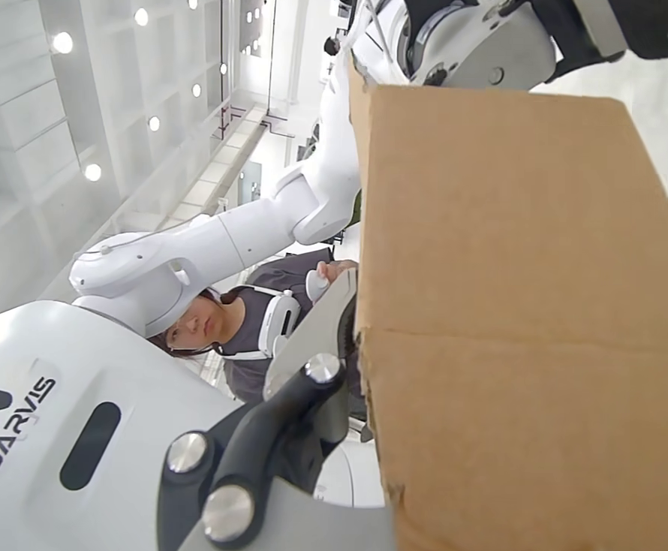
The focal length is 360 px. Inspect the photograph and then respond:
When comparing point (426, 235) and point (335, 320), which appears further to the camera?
point (335, 320)

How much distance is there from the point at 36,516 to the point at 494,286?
353 mm

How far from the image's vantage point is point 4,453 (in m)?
0.27

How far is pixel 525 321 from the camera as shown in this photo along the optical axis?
0.07 metres

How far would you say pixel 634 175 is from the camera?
0.08m

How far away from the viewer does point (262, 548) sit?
0.190ft

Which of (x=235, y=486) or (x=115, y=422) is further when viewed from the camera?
(x=115, y=422)

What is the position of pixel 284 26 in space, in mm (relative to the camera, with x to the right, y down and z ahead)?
(-951, -4557, 6408)

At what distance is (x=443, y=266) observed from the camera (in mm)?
74

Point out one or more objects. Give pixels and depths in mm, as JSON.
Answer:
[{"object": "cardboard", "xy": [547, 337], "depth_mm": 65}]

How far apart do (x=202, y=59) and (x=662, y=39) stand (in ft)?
24.89

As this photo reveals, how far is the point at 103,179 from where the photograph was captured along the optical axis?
5.13 m

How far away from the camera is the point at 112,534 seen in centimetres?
28.6

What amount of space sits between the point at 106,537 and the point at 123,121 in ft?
20.16

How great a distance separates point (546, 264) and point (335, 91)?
1.127 feet

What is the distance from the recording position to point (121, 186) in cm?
543.2

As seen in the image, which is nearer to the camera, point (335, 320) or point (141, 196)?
point (335, 320)

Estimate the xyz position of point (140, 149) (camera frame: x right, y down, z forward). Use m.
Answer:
(-2.941, -1.916, 5.634)
